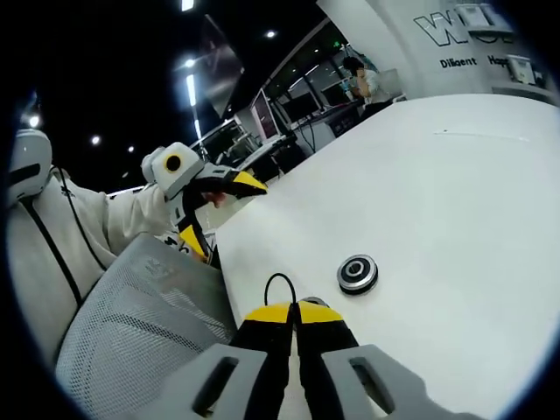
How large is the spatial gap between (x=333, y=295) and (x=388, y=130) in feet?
1.822

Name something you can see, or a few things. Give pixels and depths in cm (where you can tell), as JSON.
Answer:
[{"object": "ring", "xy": [268, 284]}, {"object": "wheel", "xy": [357, 273], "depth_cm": 16.9}]

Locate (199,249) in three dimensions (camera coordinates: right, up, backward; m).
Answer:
(-0.107, -0.042, -0.206)

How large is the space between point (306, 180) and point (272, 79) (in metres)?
4.660

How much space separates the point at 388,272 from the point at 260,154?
693mm

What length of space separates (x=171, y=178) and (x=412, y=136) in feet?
1.782

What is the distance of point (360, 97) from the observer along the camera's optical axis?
1.973 m

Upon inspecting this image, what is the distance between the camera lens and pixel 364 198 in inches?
11.69

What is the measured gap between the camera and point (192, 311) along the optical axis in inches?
8.88

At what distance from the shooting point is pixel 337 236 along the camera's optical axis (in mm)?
262

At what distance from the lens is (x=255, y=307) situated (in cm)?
23.2

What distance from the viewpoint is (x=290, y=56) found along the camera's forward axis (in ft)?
9.764

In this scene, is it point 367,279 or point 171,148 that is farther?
point 171,148

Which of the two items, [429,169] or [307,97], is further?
[307,97]

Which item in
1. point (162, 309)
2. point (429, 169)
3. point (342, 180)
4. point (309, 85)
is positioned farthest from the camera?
point (309, 85)

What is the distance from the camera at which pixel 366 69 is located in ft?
5.036

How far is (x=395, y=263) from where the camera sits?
169mm

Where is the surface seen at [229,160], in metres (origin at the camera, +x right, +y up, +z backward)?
(-1.229, 1.171, -3.701)
